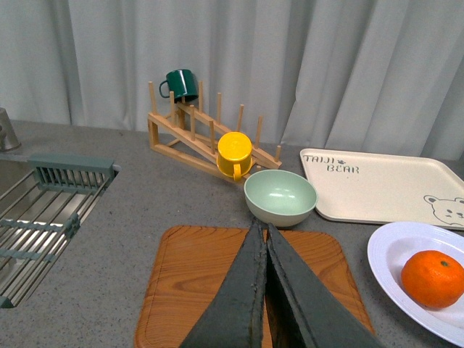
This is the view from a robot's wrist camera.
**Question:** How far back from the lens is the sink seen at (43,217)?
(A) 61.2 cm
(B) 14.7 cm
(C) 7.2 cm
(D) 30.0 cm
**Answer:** A

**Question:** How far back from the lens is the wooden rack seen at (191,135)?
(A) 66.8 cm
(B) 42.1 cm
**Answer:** A

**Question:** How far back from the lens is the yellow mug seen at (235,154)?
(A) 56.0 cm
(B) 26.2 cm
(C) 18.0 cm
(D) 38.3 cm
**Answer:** A

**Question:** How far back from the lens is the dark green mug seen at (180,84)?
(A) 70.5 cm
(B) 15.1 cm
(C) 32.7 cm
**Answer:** A

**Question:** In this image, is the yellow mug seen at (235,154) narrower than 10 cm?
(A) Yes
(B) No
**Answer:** A

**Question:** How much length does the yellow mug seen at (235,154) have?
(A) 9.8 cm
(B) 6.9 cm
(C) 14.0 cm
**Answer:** A

